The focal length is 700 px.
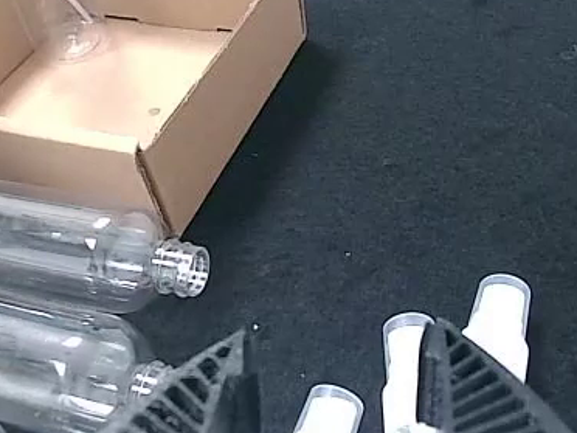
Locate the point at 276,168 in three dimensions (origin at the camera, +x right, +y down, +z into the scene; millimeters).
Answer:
(-5, -20, 292)

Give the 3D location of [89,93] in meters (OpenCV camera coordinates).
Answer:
(-0.095, -0.058, 0.340)

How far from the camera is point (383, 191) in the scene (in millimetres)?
275

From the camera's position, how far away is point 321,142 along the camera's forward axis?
0.30 m

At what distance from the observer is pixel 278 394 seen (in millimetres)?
224

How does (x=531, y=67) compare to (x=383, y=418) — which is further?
(x=531, y=67)

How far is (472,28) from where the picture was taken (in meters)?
0.34

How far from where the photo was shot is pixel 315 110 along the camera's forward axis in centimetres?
31.3

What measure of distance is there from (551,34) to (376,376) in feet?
0.63

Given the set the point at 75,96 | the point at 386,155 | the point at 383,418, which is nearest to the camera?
the point at 383,418

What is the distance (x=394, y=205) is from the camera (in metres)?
0.27

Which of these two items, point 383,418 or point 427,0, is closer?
point 383,418

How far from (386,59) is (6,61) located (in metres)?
0.18

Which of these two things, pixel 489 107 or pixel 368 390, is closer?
pixel 368 390

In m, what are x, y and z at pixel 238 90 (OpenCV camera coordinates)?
(-0.020, -0.050, 0.284)

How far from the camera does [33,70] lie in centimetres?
35.6

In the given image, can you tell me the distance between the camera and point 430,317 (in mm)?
232

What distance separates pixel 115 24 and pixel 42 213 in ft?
0.50

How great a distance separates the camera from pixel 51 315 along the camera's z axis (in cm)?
22.9

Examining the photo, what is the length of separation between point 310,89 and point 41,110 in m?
0.13

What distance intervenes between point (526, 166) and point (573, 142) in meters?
0.02

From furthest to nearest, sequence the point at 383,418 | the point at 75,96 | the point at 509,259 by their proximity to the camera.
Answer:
1. the point at 75,96
2. the point at 509,259
3. the point at 383,418

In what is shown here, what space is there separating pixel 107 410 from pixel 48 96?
18.5 centimetres
